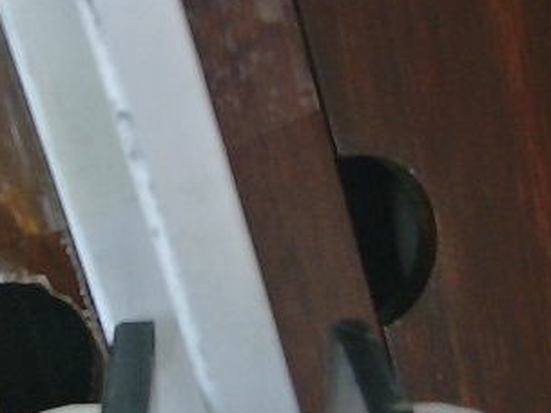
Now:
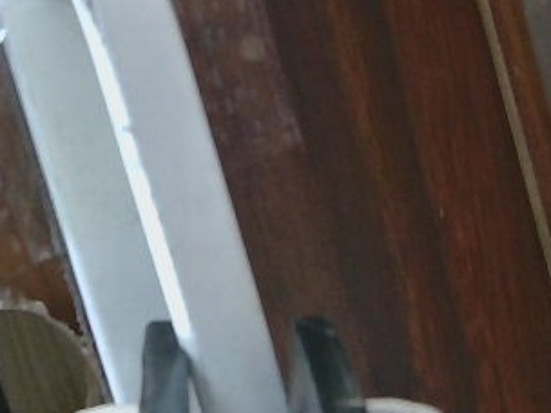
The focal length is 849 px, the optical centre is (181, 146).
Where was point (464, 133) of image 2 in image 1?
out of view
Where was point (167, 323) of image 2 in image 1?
moved
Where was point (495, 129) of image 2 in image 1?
out of view
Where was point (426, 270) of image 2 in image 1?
out of view
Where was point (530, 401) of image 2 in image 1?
out of view
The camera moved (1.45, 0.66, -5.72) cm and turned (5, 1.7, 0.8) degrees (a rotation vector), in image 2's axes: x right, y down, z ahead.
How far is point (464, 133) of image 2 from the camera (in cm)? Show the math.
In image 1: out of view, so can't triangulate
Depth by eye ≈ 25.6 cm
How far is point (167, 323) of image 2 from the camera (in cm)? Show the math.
In image 1: it moved, so can't triangulate
Depth by eye ≈ 15.0 cm
